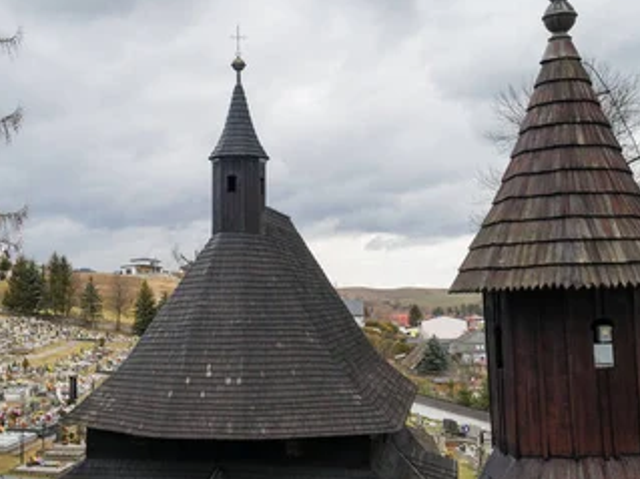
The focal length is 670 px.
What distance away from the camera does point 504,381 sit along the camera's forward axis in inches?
208

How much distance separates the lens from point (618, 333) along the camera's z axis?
5.12 meters

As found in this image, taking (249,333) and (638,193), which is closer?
(638,193)

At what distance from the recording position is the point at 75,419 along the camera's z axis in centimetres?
1313

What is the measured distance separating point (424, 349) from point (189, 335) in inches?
1904

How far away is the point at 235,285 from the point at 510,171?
9.28 metres

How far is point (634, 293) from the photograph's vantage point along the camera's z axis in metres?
5.19

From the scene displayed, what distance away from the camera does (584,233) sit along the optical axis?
5.09 m

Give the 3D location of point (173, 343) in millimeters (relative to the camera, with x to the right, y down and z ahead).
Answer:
(-3056, 2172, 13714)

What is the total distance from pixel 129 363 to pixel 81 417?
144 centimetres

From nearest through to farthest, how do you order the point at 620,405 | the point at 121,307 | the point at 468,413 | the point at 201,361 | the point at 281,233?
1. the point at 620,405
2. the point at 201,361
3. the point at 281,233
4. the point at 468,413
5. the point at 121,307

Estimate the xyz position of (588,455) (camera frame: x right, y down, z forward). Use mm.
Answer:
(1932, 1570, 4976)

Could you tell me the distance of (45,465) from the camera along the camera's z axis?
20.8 m

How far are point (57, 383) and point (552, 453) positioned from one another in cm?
3437

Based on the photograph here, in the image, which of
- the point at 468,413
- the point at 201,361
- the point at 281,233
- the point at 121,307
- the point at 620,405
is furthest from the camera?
the point at 121,307

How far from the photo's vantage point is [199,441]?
501 inches

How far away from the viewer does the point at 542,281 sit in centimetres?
491

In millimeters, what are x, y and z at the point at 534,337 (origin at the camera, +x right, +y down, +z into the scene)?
(1592, 738, 5124)

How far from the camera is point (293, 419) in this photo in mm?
12313

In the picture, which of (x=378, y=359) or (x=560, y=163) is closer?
(x=560, y=163)

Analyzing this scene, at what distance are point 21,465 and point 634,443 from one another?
68.2ft

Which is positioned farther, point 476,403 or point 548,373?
point 476,403

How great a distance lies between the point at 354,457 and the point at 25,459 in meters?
14.7
